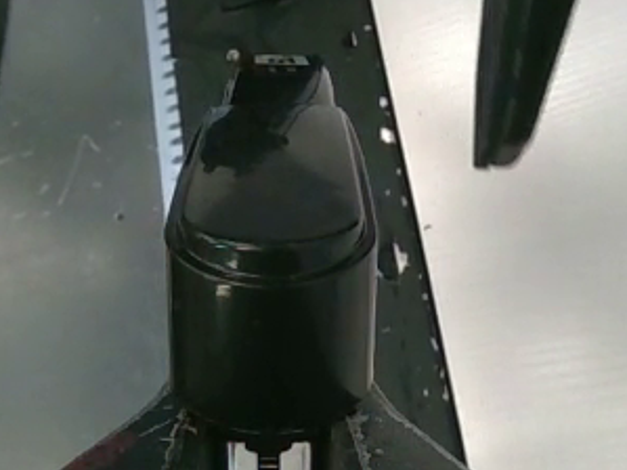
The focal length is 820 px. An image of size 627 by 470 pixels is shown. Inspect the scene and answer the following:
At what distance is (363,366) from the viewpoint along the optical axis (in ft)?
0.351

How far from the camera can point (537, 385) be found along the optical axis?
356 mm

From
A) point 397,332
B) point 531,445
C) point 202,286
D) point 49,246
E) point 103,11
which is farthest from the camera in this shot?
point 103,11

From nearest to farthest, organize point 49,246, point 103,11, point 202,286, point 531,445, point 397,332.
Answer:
1. point 202,286
2. point 531,445
3. point 397,332
4. point 49,246
5. point 103,11

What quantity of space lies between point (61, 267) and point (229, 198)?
37.2 cm

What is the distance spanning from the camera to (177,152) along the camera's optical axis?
17.60 inches

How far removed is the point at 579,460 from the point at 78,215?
0.288 metres

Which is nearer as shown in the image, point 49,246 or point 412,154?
point 412,154

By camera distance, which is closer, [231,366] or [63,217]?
[231,366]

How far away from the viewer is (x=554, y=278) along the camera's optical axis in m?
0.367

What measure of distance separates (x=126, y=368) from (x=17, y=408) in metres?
0.068

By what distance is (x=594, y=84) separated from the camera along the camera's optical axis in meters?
0.385

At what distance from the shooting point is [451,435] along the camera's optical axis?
1.186 ft

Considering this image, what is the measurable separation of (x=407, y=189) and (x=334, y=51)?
0.089 metres

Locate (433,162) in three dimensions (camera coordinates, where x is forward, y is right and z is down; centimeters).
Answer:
(40.1, 5.8, -3.5)

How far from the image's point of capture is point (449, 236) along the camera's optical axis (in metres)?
0.388

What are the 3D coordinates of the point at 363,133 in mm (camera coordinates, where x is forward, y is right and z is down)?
(416, 25, -51)

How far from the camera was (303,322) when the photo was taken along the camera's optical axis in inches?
3.82

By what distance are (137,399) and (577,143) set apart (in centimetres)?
24.8

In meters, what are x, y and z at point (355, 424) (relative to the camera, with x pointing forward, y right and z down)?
(0.101, 0.005, 0.023)

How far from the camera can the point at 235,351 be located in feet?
0.321
